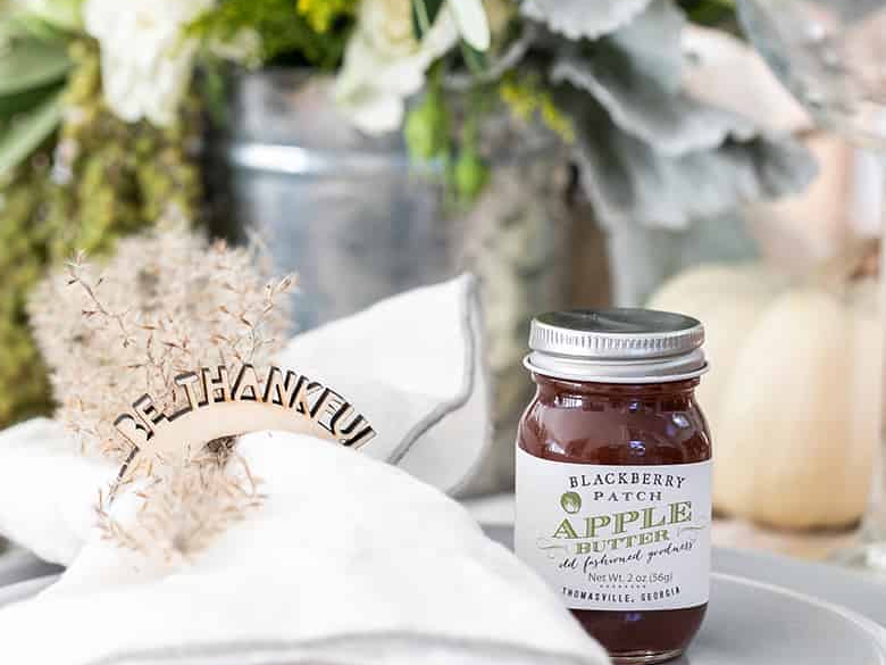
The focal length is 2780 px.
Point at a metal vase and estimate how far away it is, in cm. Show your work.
Pixel: (400, 222)
Edge pixels: (217, 126), (600, 299)
Span in the image = √((600 - 217)² + (299 - 126)²) = 420 px
Real span ≈ 15.3 cm
Depth = focal length · real span / span in the image = 2780 · 15.3 / 420 = 101.3 cm
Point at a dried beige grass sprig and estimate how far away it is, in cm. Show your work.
Pixel: (145, 356)
Edge pixels: (158, 223), (158, 555)
Span in the image = 555 - 223 = 332 px
Real span ≈ 8.4 cm
Depth = focal length · real span / span in the image = 2780 · 8.4 / 332 = 70.3 cm
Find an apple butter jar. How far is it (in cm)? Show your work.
Pixel: (619, 476)
Edge pixels: (604, 310), (635, 664)
Span in the image = √((635 - 604)² + (664 - 310)²) = 355 px
Real span ≈ 8.6 cm
Depth = focal length · real span / span in the image = 2780 · 8.6 / 355 = 67.3 cm
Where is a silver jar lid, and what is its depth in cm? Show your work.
Pixel: (617, 345)
Edge pixels: (531, 343), (701, 348)
Span in the image = √((701 - 531)² + (348 - 343)²) = 170 px
Real span ≈ 4.1 cm
Depth = focal length · real span / span in the image = 2780 · 4.1 / 170 = 67.0 cm
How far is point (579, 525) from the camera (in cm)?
67.6
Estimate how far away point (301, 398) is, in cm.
69.2
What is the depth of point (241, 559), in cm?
61.0
